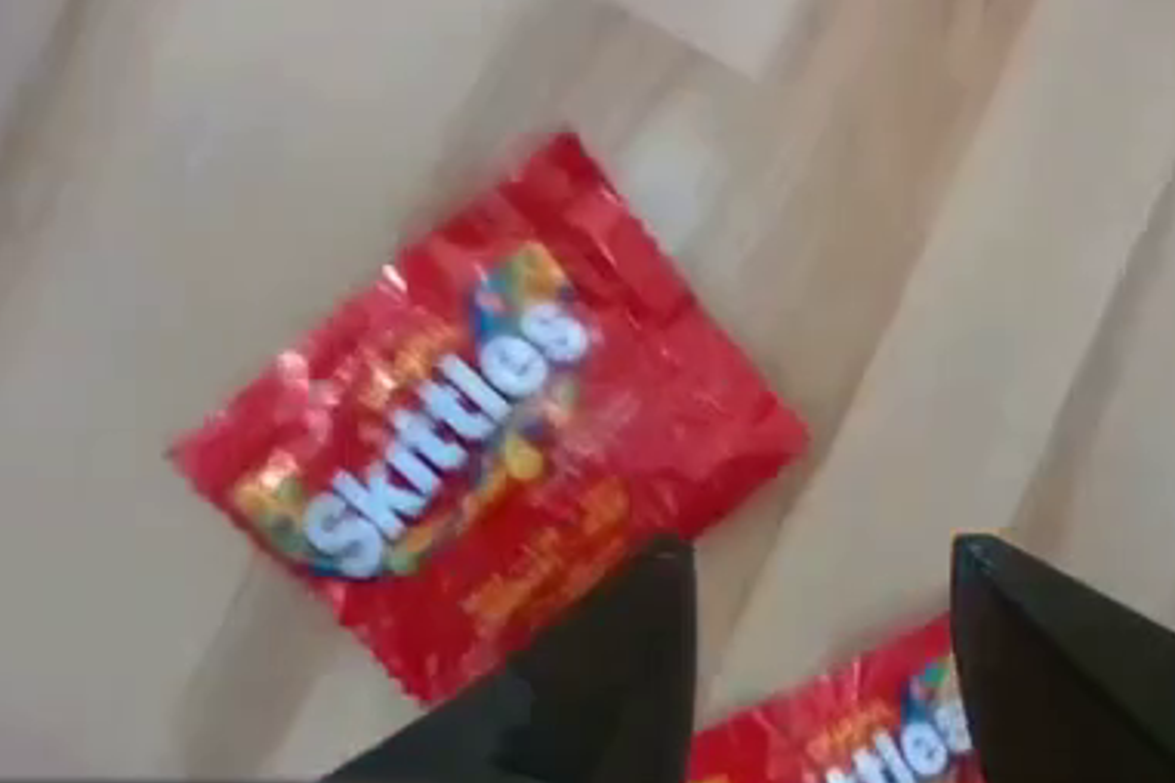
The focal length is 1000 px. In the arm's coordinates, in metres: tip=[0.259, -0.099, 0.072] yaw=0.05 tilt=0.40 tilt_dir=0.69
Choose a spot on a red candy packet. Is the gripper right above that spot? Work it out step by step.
Red candy packet: pixel (519, 417)
Spot straight below the gripper: (669, 467)
Error right in the image ≈ -0.026 m
Error up in the image ≈ 0.010 m
Image right, in the arm's axes = (cos(yaw), sin(yaw)) = (cos(0.05), sin(0.05)) = (0.999, 0.050)
Image up, in the arm's axes = (-sin(yaw), cos(yaw)) = (-0.050, 0.999)
Move = error right × image right + error up × image up = -0.026 × (0.999, 0.050) + 0.010 × (-0.050, 0.999) = (-0.026, 0.009) m
Goal = tip + move = (0.259, -0.099) + (-0.026, 0.009) = (0.233, -0.090) m
Length of the move = √((-0.026)² + 0.009²) = 0.028 m
Lined up (within 0.02 m)? 0.028 ≥ 0.02, so no
